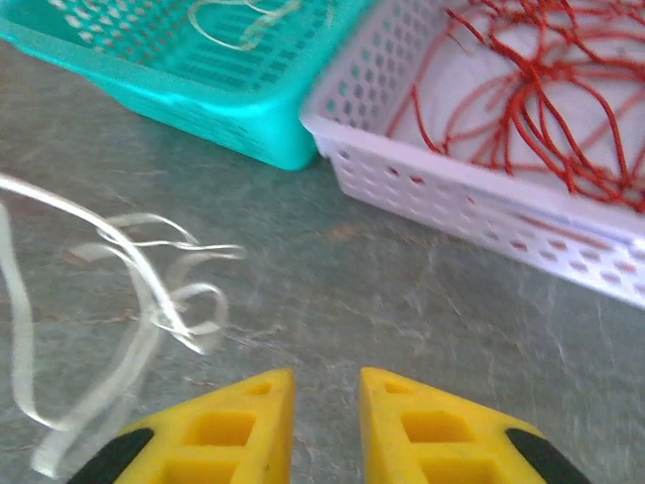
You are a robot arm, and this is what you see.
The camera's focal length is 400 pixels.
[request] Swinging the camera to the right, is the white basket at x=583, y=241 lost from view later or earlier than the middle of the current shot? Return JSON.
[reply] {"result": "later"}
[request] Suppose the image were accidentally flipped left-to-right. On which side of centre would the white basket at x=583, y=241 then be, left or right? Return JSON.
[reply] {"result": "left"}
